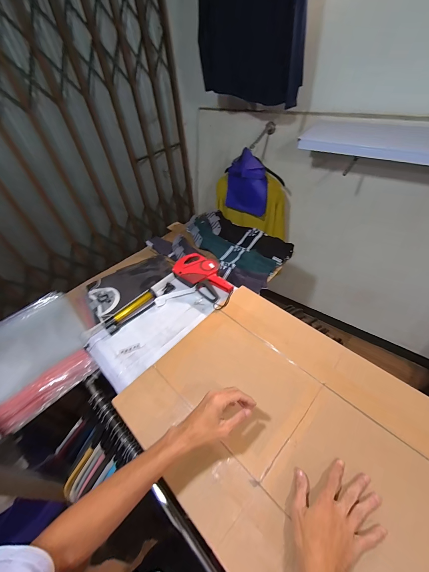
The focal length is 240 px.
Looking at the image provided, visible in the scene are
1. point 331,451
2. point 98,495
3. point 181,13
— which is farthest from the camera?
point 181,13

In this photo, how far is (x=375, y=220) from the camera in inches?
55.19

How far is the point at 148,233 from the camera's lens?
209.6cm

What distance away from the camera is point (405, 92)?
110.1cm

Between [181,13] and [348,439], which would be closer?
[348,439]

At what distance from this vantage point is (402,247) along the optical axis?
4.528 feet

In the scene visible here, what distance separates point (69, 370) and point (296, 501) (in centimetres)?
66.4

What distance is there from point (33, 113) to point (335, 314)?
2.174 m

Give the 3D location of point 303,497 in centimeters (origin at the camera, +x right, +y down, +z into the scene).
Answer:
(16.1, 38.2, 43.6)

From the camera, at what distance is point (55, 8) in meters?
1.127

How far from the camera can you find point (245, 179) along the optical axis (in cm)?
131.9

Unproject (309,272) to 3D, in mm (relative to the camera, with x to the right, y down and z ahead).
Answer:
(678, -98, 1719)

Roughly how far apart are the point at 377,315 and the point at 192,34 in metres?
2.035

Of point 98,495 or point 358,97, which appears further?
point 358,97

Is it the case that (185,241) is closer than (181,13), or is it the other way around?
(185,241)

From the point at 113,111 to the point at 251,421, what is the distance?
1.852m

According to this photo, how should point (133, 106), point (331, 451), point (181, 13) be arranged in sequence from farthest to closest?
point (133, 106) > point (181, 13) > point (331, 451)

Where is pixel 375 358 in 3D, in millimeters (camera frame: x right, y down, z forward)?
(1056, 477, 1589)

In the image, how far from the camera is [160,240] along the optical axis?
1.200 metres

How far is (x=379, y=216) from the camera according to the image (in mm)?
1385

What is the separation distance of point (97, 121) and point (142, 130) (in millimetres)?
300

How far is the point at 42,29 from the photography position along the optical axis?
1151 millimetres

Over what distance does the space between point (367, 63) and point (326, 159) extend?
0.400 meters
